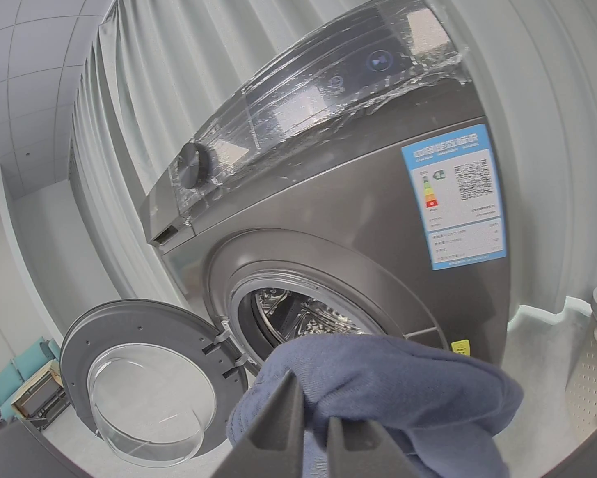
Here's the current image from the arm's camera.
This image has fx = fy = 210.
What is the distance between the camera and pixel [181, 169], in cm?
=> ~26.4 centimetres
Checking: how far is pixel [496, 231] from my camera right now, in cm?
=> ~13.2 centimetres
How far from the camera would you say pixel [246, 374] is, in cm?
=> ~45.3 centimetres
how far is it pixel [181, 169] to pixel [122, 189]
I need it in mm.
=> ~1511 millimetres
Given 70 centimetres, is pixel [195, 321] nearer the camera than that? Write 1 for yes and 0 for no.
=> 1
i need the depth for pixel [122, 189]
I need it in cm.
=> ~126.6 centimetres
